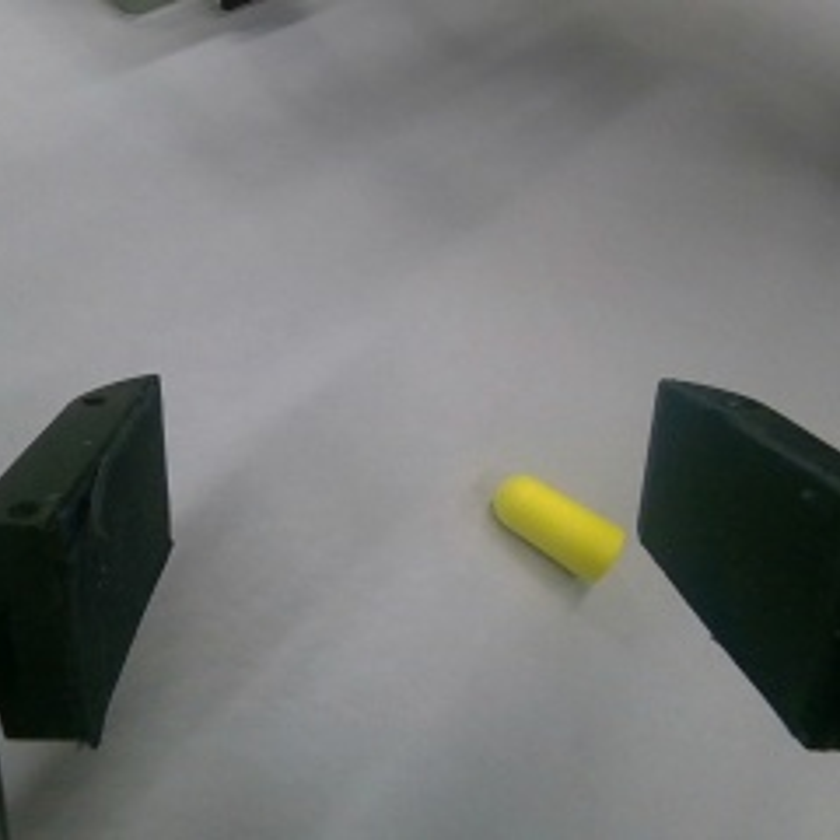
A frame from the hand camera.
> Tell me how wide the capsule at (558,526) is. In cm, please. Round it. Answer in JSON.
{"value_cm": 1}
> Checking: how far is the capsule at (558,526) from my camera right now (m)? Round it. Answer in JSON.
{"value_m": 0.15}
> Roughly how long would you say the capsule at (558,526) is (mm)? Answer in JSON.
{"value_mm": 26}
